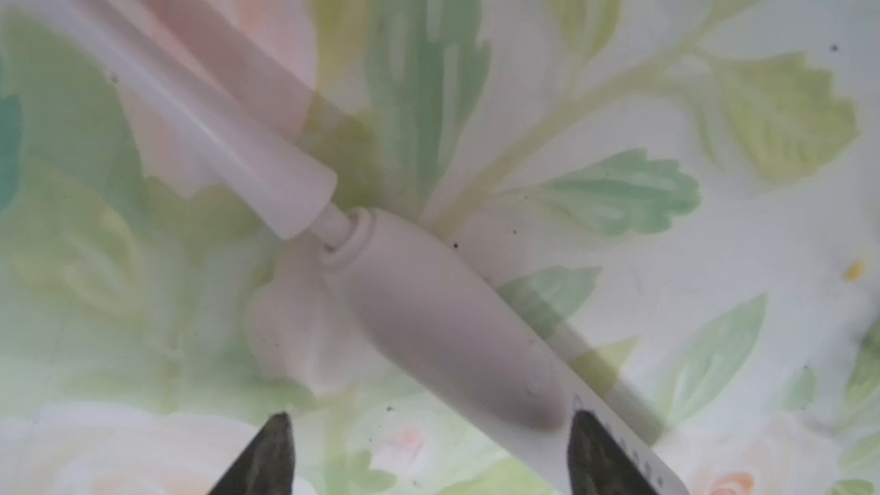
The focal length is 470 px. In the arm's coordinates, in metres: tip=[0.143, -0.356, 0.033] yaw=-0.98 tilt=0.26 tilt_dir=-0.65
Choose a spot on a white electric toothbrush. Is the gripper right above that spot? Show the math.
White electric toothbrush: at (434, 326)
Spot straight below the gripper: (415, 363)
Gap right in the picture ≈ 0.000 m
Gap up in the picture ≈ 0.027 m
Picture right, in the arm's axes = (cos(yaw), sin(yaw)) = (cos(-0.98), sin(-0.98)) = (0.557, -0.830)
Picture up, in the arm's axes = (-sin(yaw), cos(yaw)) = (0.830, 0.557)
Move = gap right × picture right + gap up × picture up = 0.000 × (0.557, -0.830) + 0.027 × (0.830, 0.557) = (0.022, 0.015) m
Target = tip + move = (0.143, -0.356) + (0.022, 0.015) = (0.165, -0.341) m
Length of the move = √(0.022² + 0.015²) = 0.027 m
Lined up (within 0.02 m)? 0.027 ≥ 0.02, so no
